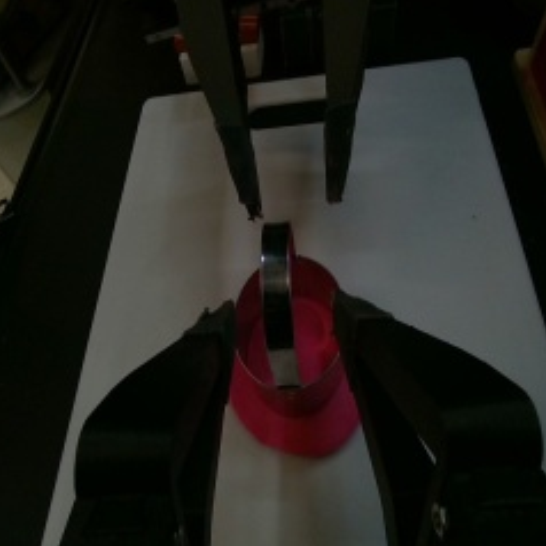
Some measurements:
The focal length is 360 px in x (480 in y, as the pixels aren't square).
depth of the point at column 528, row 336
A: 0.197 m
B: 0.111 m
A: 0.197 m

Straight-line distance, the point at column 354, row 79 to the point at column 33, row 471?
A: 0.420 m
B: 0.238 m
B: 0.238 m

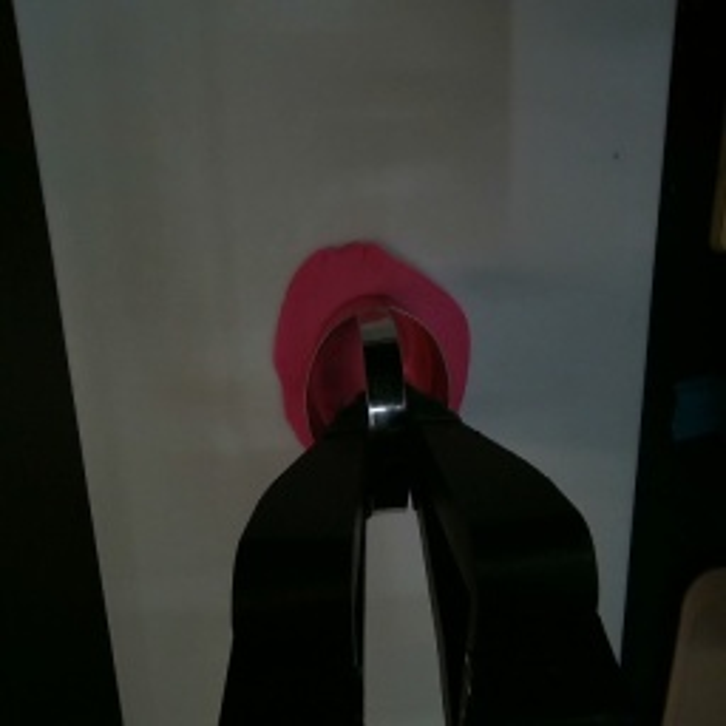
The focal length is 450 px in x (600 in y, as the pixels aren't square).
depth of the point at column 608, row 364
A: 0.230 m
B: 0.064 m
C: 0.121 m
A: 0.230 m

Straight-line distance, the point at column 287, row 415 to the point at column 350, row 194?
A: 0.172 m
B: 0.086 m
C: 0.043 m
B: 0.086 m

